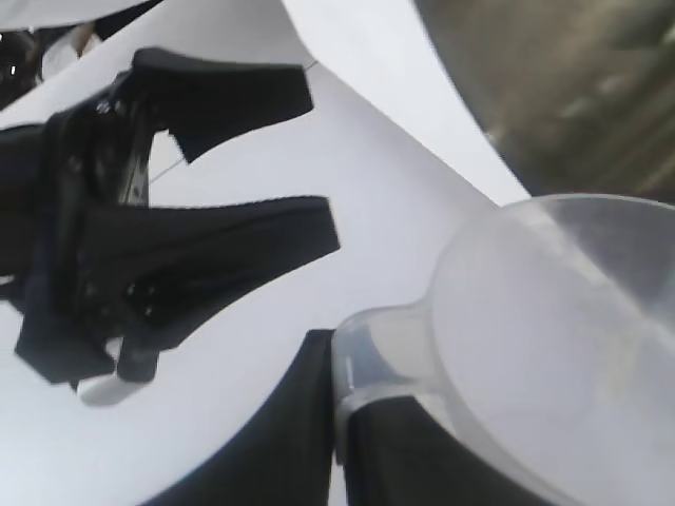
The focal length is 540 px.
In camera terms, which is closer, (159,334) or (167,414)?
(159,334)

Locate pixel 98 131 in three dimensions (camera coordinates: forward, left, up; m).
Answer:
(0.197, 0.088, 0.039)

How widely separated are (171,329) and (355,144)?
507 mm

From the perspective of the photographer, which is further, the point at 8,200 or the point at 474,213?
the point at 474,213

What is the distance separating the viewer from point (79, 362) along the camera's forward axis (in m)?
0.149

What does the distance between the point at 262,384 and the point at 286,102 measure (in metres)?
0.368

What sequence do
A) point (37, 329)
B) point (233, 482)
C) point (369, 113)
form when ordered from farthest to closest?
point (369, 113) > point (37, 329) > point (233, 482)

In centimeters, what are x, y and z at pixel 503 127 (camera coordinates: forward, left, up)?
(19.0, -5.5, 3.9)

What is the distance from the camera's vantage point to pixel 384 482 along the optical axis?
0.214 feet

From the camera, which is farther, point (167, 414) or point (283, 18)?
point (283, 18)

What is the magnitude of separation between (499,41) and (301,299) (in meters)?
0.419

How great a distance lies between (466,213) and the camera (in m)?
0.556

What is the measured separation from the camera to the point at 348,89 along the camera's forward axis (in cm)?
69.2

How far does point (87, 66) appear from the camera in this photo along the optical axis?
85.1 centimetres

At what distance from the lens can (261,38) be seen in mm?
765

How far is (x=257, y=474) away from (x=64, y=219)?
0.120 meters

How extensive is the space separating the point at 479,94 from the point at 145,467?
0.510 meters

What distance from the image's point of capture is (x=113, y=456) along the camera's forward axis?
21.87 inches

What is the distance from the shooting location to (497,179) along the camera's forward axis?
44.6 cm

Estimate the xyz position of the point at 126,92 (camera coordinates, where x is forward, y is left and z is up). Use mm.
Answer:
(216, 86, 58)

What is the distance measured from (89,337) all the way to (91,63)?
0.833 meters

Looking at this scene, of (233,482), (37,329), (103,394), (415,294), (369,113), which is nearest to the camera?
(233,482)

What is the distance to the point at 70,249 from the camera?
146 millimetres
